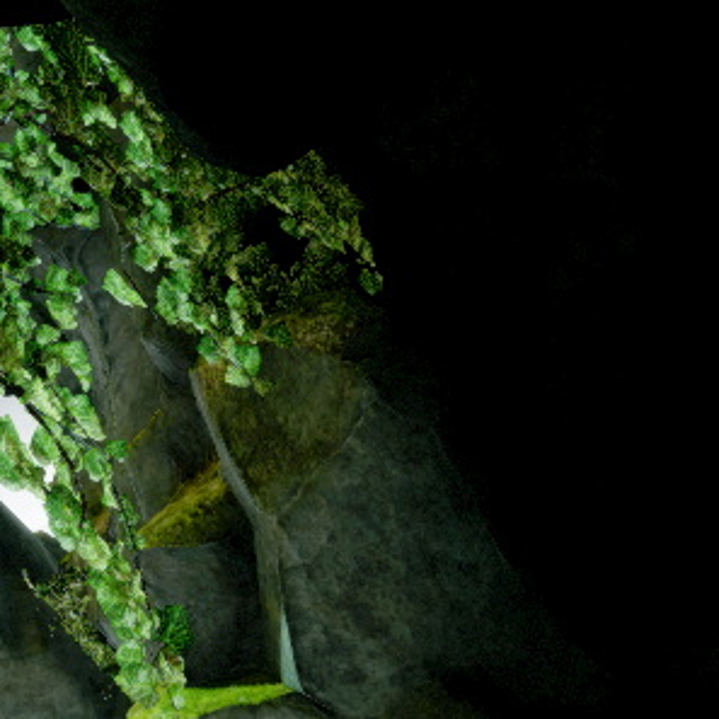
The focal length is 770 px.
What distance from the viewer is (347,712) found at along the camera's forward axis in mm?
4626

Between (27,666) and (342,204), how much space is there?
40.7ft

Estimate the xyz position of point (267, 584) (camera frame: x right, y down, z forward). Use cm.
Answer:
(-61, 152, 501)

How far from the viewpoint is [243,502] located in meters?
5.14

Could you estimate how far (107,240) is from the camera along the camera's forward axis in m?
7.79

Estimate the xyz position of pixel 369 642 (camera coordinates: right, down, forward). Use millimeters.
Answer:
(62, 1782, 4600)

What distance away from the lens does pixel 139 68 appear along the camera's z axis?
238 cm

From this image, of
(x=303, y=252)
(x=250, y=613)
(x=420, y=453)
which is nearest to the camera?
(x=420, y=453)

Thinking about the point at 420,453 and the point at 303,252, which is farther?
the point at 303,252

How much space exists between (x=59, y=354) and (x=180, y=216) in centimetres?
117

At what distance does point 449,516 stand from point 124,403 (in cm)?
493

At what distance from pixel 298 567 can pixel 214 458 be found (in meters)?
2.24

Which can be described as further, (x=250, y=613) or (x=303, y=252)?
(x=303, y=252)

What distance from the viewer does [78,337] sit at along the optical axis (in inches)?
397

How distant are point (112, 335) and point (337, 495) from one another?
187 inches

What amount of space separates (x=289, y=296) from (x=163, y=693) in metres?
3.10

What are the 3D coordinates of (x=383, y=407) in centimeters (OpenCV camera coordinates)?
(15, 31, 448)

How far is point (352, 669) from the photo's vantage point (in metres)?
4.61

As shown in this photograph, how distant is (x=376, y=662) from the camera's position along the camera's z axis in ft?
15.1

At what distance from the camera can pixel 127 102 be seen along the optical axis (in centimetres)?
732

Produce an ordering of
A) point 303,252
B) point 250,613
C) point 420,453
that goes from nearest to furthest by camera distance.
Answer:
1. point 420,453
2. point 250,613
3. point 303,252

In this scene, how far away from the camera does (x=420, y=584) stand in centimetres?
456
